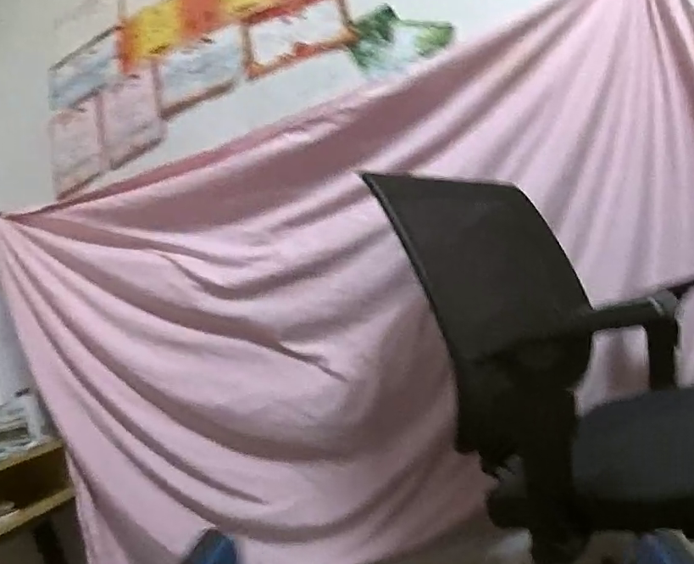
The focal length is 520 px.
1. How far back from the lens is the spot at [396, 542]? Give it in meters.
around 1.008 m
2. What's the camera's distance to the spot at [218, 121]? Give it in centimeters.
around 123.7 cm
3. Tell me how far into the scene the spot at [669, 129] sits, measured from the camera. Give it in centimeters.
around 97.1 cm
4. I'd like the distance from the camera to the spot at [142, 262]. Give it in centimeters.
around 118.2 cm
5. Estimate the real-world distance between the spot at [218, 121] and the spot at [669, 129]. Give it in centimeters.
around 104.9 cm
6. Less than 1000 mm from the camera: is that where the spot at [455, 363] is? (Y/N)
Y
